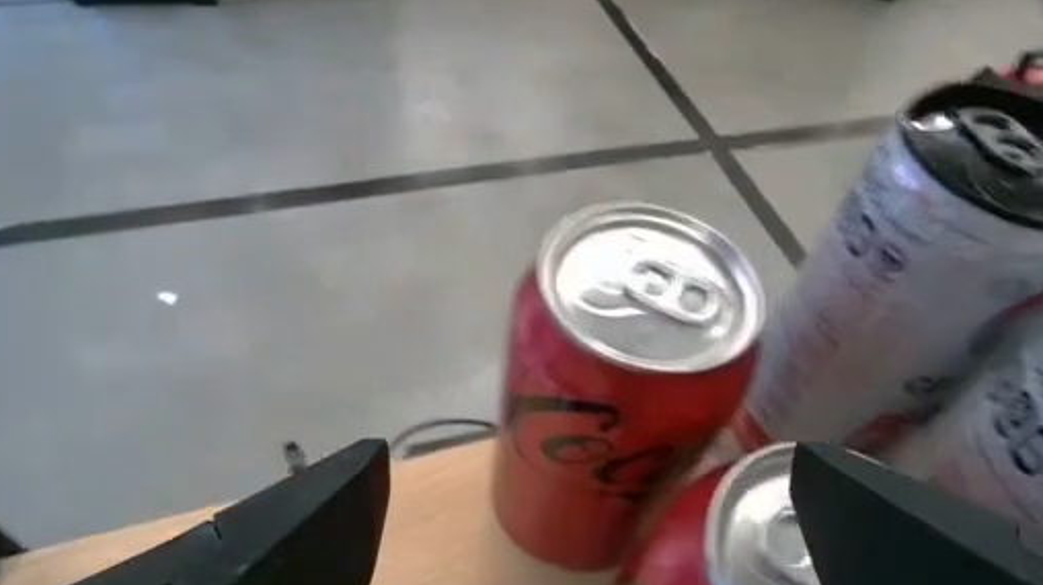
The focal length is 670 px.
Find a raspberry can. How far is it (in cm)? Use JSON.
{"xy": [988, 204], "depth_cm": 14.4}
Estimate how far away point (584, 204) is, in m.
1.895
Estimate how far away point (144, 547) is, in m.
0.227
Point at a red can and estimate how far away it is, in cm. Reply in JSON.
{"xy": [641, 302], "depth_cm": 15.6}
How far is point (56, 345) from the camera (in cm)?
140.8
